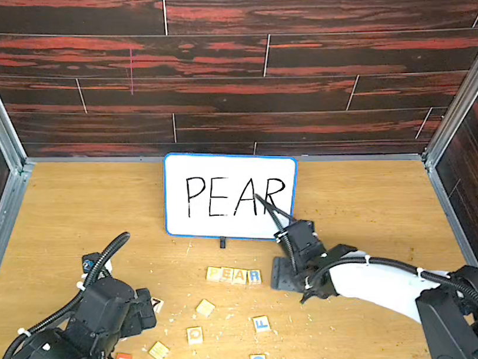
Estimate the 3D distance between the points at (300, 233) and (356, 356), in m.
0.31
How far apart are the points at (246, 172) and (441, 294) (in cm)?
52.2
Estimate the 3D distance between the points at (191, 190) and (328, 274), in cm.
41.0
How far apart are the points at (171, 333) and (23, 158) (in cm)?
69.1
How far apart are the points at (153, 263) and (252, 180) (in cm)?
29.9
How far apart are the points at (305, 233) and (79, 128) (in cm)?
69.8
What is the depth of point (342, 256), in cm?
68.7
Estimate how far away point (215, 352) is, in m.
0.88
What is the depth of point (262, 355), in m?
0.87
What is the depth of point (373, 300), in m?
0.61
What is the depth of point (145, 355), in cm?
88.1
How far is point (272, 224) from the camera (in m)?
0.77
